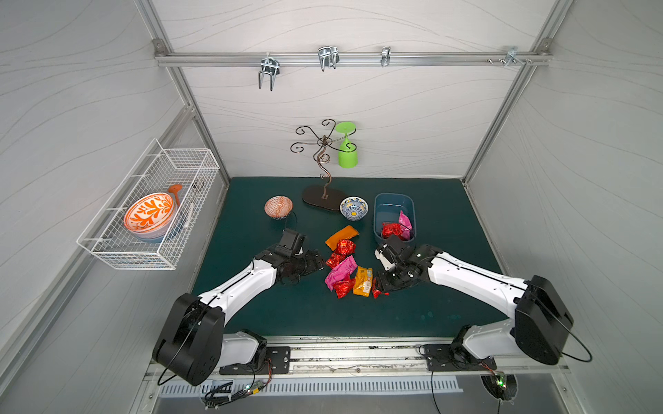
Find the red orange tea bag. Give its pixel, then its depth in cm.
(345, 246), 96.8 cm
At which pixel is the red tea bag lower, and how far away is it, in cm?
(344, 287), 86.5 cm
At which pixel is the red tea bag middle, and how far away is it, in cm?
(335, 258), 93.8 cm
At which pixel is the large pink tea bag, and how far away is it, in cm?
(347, 267), 90.7 cm
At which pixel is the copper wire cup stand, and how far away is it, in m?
(324, 198), 1.148 m
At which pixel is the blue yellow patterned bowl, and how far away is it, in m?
(353, 208), 1.121 m
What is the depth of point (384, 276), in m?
0.746
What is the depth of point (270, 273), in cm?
59.0
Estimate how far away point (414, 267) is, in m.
0.599
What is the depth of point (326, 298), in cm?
87.9
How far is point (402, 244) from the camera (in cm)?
67.2
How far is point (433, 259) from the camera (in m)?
0.582
